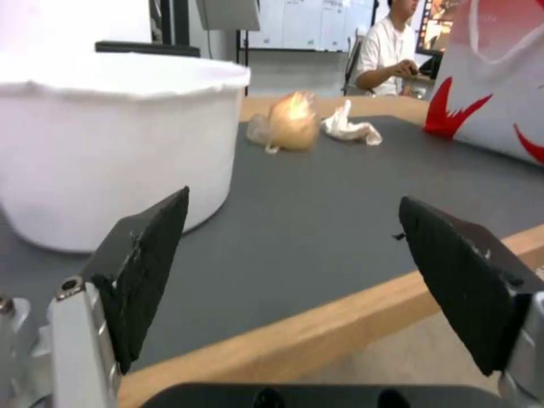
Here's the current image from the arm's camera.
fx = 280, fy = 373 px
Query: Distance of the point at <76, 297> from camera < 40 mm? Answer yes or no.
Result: no
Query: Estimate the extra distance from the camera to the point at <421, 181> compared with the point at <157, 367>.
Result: approx. 215 mm
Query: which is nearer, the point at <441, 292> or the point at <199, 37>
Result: the point at <441, 292>
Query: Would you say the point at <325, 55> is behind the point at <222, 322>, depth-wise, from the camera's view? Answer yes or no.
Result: yes
